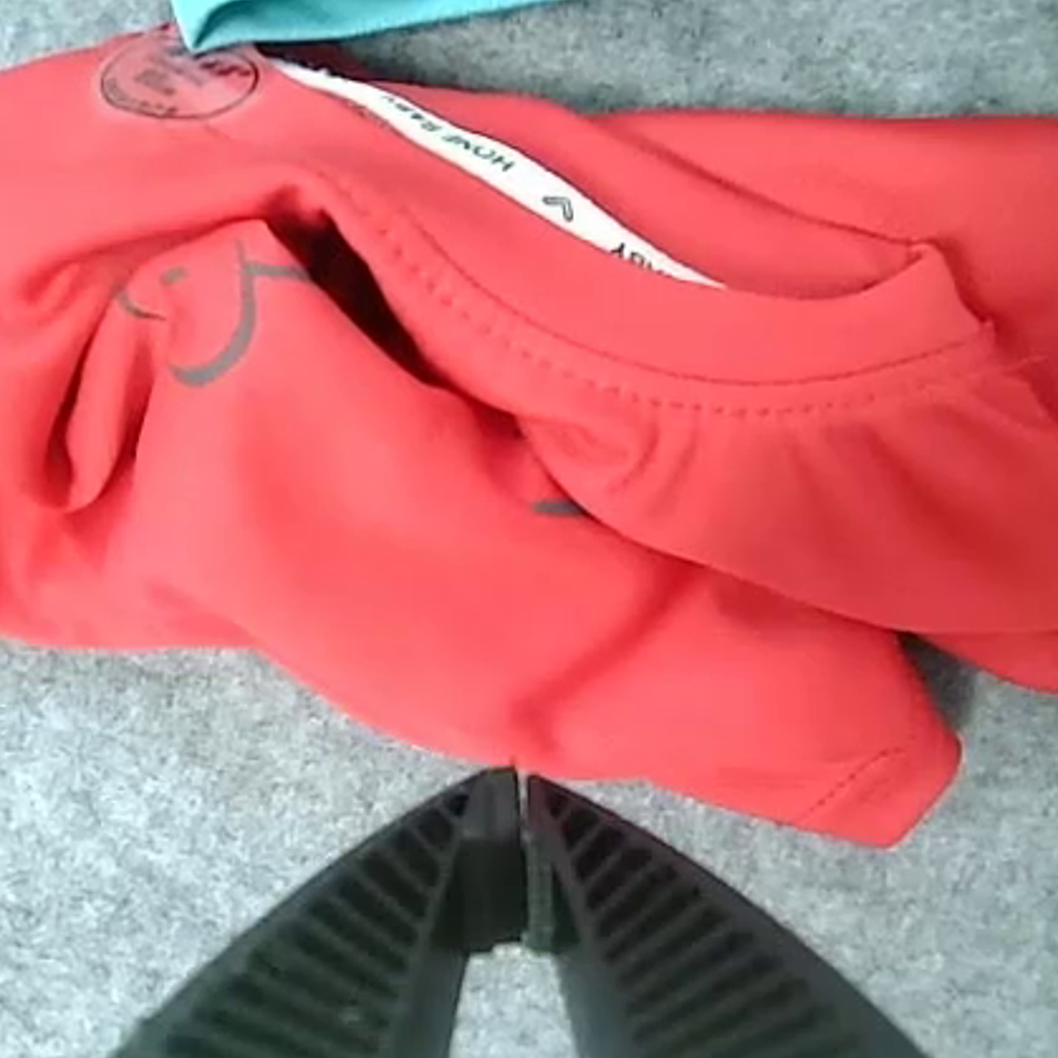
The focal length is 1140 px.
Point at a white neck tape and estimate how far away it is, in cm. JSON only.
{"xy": [448, 152], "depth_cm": 16.3}
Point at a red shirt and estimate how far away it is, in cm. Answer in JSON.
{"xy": [539, 478], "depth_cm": 16.5}
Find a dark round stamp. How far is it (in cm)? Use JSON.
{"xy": [178, 82], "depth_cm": 17.3}
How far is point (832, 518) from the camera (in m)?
0.17
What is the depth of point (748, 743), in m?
0.18
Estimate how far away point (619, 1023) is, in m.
0.09
